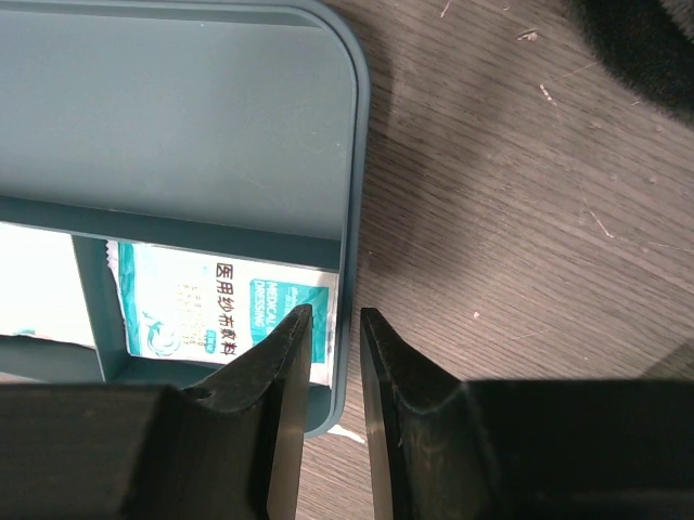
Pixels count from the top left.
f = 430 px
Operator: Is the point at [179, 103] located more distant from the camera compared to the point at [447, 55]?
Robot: Yep.
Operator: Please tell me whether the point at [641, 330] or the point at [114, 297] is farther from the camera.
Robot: point at [114, 297]
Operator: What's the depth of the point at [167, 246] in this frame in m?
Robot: 0.159
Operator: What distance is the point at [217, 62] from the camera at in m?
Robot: 0.144
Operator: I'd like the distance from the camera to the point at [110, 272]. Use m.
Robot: 0.179
